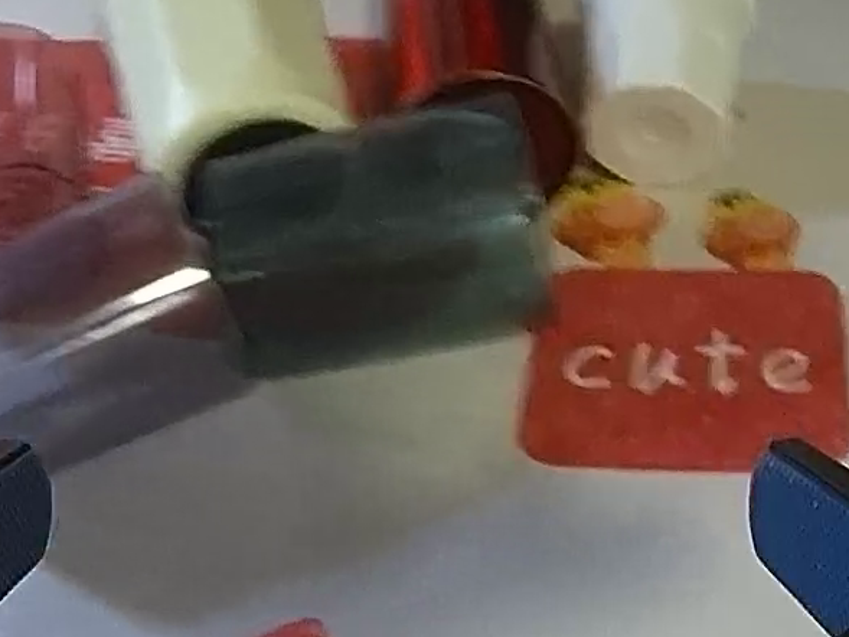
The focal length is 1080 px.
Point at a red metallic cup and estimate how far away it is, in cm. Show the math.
Pixel: (470, 36)
Edge pixels: (395, 54), (540, 16)
Span in the image = sqrt((540 - 395)^2 + (54 - 16)^2) = 150 px
Real span: about 5.1 cm
Depth = focal length * real span / span in the image = 1080 * 5.1 / 150 = 36.7 cm
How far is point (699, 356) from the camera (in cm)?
29.8
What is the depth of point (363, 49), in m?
0.434
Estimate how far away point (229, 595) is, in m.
0.257
